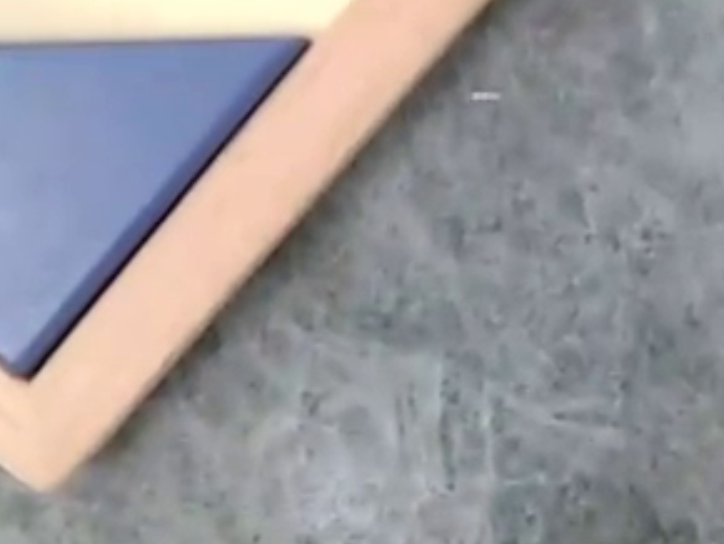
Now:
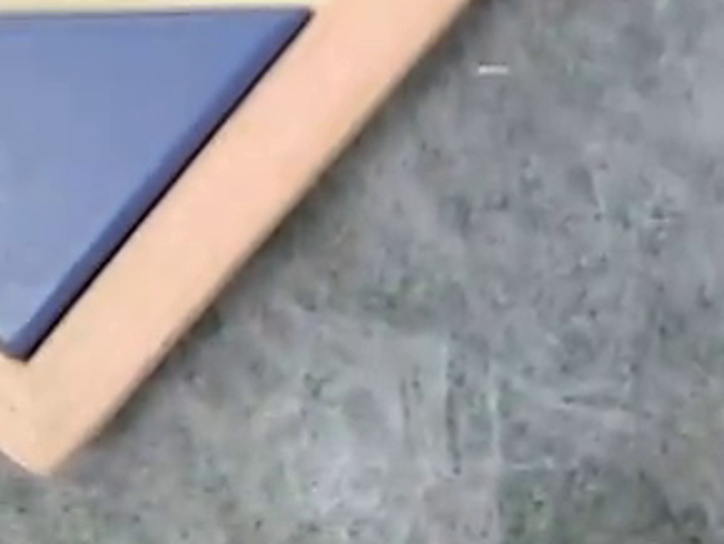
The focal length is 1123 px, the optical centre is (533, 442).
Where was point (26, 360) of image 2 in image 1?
[29, 379]
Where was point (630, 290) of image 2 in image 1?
[620, 310]
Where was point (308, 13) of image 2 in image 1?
[305, 43]
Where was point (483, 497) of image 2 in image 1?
[476, 513]
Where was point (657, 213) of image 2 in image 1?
[647, 235]
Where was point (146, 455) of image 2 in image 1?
[146, 472]
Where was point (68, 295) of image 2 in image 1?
[71, 316]
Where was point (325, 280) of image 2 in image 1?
[323, 301]
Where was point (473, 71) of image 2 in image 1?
[466, 97]
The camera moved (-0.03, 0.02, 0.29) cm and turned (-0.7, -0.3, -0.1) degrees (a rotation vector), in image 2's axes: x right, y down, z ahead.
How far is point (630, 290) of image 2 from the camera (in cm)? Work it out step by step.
Match in image 1: (620, 310)
Lens distortion: small
Corrected for the turn = (620, 310) rotated by (0.7, 0.3, 0.1) degrees = (626, 296)
Shift in y = 296 - 290 = 6 px, too small to triangulate
Depth by eye ≈ 13.2 cm
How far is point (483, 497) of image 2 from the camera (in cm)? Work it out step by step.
Match in image 1: (476, 513)
Lens distortion: small
Corrected for the turn = (476, 513) rotated by (0.7, 0.3, 0.1) degrees = (482, 499)
Shift in y = 499 - 497 = 2 px, too small to triangulate
Depth by eye ≈ 13.9 cm
